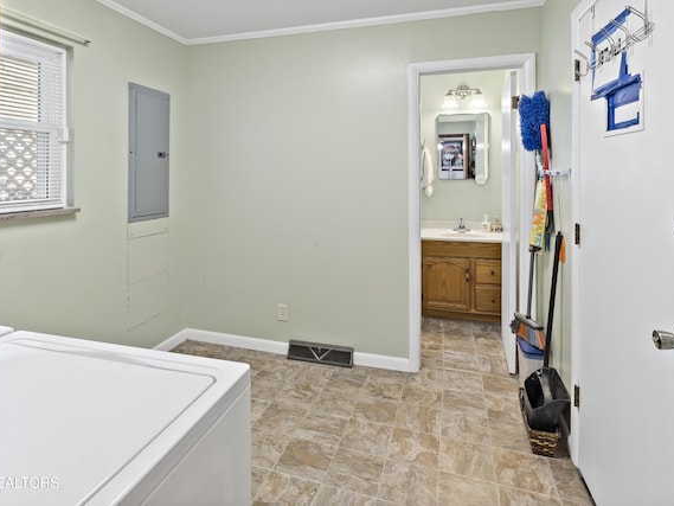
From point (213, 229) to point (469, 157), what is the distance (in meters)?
2.75

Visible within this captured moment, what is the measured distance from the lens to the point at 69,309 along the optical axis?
2.56 meters

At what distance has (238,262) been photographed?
3.49 meters

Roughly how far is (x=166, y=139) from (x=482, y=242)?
286 cm

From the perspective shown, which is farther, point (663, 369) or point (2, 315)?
point (2, 315)

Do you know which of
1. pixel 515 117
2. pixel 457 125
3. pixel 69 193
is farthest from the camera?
pixel 457 125

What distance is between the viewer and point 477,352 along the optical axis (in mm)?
3526

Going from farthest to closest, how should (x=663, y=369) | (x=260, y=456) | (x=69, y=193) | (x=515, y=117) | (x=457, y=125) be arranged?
(x=457, y=125), (x=515, y=117), (x=69, y=193), (x=260, y=456), (x=663, y=369)

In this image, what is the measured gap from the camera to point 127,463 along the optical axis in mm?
689

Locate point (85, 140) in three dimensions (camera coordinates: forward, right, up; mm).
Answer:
(2602, -1518, 680)

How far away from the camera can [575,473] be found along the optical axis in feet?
6.55

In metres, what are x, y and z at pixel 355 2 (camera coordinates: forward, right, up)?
(2.75, 0.12, 1.58)

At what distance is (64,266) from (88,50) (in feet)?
4.24

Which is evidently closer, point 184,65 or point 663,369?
point 663,369

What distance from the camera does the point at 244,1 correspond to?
2.73m

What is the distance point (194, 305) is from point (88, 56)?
1961 millimetres

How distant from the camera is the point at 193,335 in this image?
3.67 metres

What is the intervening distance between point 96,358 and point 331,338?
233 cm

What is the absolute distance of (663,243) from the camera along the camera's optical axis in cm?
124

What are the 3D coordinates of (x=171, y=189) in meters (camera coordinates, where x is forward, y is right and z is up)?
(3.41, -1.31, 0.51)

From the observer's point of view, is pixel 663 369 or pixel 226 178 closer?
pixel 663 369

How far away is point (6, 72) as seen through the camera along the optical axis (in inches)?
85.7

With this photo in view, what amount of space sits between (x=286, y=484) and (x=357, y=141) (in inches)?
86.7
